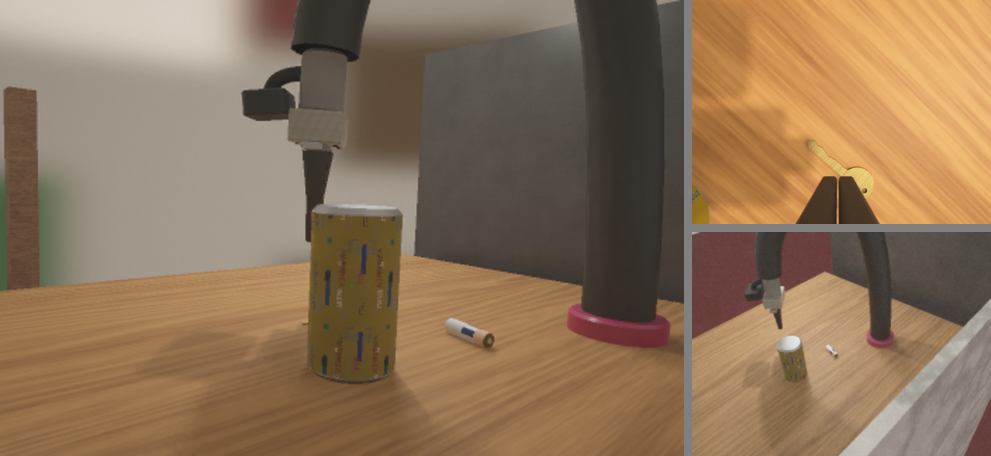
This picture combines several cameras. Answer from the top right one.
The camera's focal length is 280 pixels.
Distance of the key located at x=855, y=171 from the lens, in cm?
I'd estimate 19.8 cm.
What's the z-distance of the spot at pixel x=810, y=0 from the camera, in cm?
I'd say 18.9 cm.
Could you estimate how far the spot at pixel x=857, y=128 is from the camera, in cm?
Maybe 19.9 cm.
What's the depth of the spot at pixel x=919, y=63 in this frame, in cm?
Maybe 19.6 cm.
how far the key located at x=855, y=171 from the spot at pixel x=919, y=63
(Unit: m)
Just about 0.089 m.
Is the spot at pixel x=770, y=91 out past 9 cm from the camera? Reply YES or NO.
YES.
